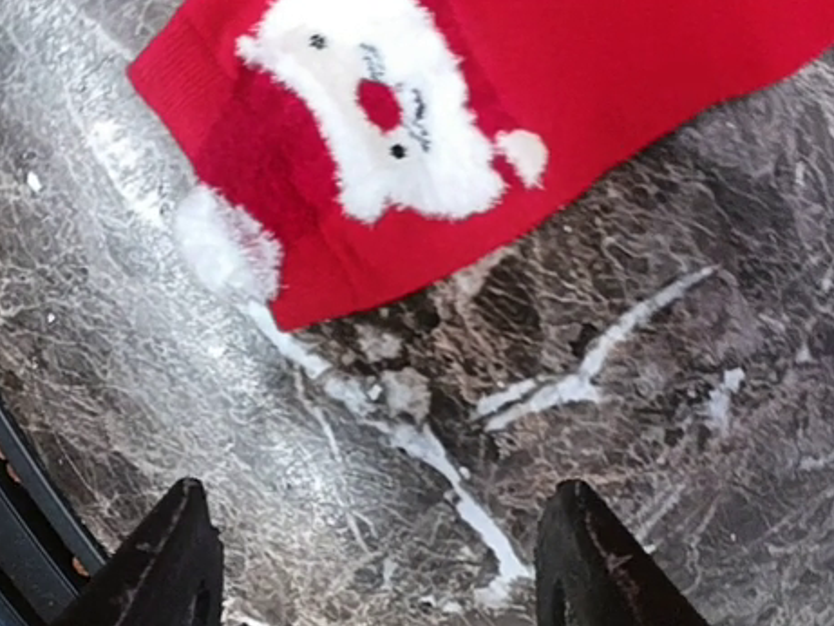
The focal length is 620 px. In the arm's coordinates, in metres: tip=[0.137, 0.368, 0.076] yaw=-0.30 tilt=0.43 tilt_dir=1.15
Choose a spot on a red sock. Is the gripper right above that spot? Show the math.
Red sock: at (402, 76)
Spot straight below the gripper: (369, 375)
Offset right in the image ~ 0.007 m
Offset up in the image ~ 0.067 m
Image right, in the arm's axes = (cos(yaw), sin(yaw)) = (cos(-0.30), sin(-0.30)) = (0.955, -0.296)
Image up, in the arm's axes = (-sin(yaw), cos(yaw)) = (0.296, 0.955)
Move = offset right * image right + offset up * image up = 0.007 * (0.955, -0.296) + 0.067 * (0.296, 0.955) = (0.027, 0.062) m
New position = tip + move = (0.137, 0.368) + (0.027, 0.062) = (0.164, 0.430) m
Distance to move = sqrt(0.027**2 + 0.062**2) = 0.068 m
Lined up (within 0.02 m)? 0.068 >= 0.02, so no
